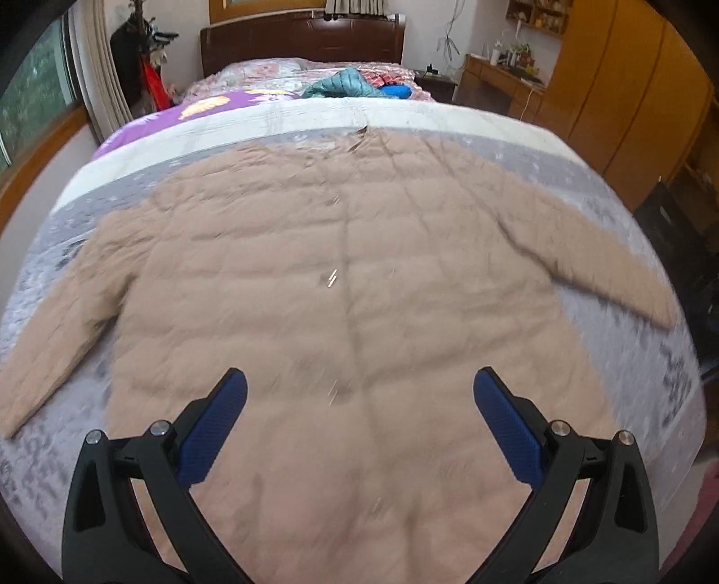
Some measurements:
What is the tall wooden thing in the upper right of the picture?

It is a wooden wardrobe or cabinet.

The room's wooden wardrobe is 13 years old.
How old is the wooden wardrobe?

13 years old

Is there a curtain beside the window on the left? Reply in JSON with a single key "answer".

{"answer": "yes"}

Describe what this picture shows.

A tan quilted jacket is spread out flat on a grey patterned surface in a bedroom, with two gripper fingers with blue pads in front of it and a bed with a dark headboard behind.

Relative to the camera, is the teal garment seen at (346, 82) nearer than the tan quilted coat seen at (350, 287)?

no

Give me the range from the camera to the surface at (304, 521).

approximately 14.6 cm

